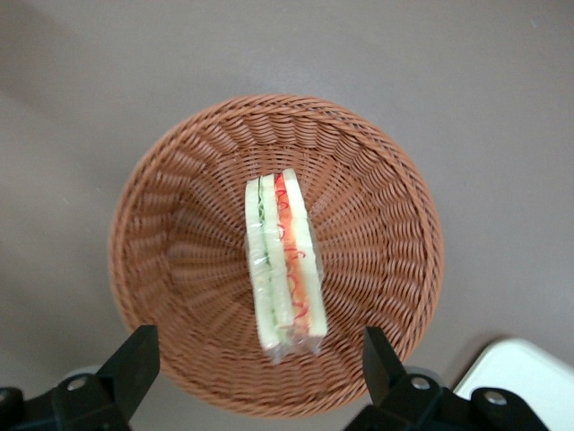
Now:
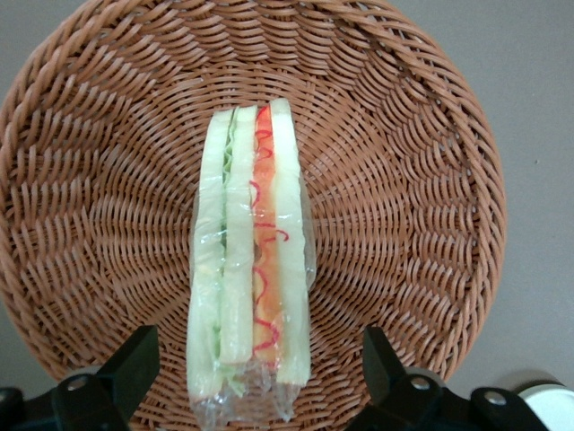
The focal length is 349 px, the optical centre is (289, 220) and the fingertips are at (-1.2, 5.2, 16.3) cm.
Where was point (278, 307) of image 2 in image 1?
[305, 294]
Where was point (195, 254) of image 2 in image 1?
[253, 271]
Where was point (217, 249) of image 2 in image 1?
[265, 266]
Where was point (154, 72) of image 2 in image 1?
[205, 160]
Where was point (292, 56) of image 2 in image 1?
[292, 139]
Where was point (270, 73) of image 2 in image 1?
[278, 150]
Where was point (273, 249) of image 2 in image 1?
[297, 262]
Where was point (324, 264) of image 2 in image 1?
[330, 271]
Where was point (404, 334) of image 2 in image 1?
[391, 312]
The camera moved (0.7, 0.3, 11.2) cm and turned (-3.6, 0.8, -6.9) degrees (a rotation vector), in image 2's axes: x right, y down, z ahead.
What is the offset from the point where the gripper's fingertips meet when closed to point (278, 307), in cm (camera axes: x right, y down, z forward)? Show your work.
Same point in image 1: (305, 294)
Lens distortion: small
Without the rotation = (305, 294) rotated by (3.6, -0.8, 6.9) degrees = (292, 272)
Disparity in y = 272 − 307 = -35 px
Pixels from centre = 272 − 220 = 52 px
Depth = (focal length × move down − pixels from centre × move ahead) ÷ disparity = (349 × 0.3 − 52 × 11.2) ÷ (-35) = (104.7 − 582.4) ÷ (-35) = -477.7 ÷ (-35) = 13.6 cm
Right of the camera = (x − centre x) × depth ÷ focal length = (278 − 289) × 13.6 ÷ 349 = -0.4 cm
Down from the camera = (y − centre y) × depth ÷ focal length = (307 − 220) × 13.6 ÷ 349 = 3.4 cm
From the fingertips = (right, down, depth) − fingertips = (-0.4, 3.4, 13.6) − (-1.2, 5.2, 16.3) = (0.8, -1.8, -2.7) cm
Between the fingers? no
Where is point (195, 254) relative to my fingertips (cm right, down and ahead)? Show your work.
Same point in image 1: (253, 271)
Lens distortion: small
Without the rotation = (253, 271) rotated by (3.6, -0.8, 6.9) degrees = (244, 244)
Disparity in x = 244 − 195 = 49 px
Pixels from centre = 244 − 289 = -45 px
Depth = (focal length × move right − pixels from centre × move ahead) ÷ disparity = (349 × 0.7 − (-45) × 11.2) ÷ 49 = (244.3 − (-504)) ÷ 49 = 748.3 ÷ 49 = 15.3 cm
Right of the camera = (x − centre x) × depth ÷ focal length = (195 − 289) × 15.3 ÷ 349 = -4.1 cm
Down from the camera = (y − centre y) × depth ÷ focal length = (254 − 220) × 15.3 ÷ 349 = 1.5 cm
From the fingertips = (right, down, depth) − fingertips = (-4.1, 1.5, 15.3) − (-1.2, 5.2, 16.3) = (-2.9, -3.7, -1.0) cm
Between the fingers? no
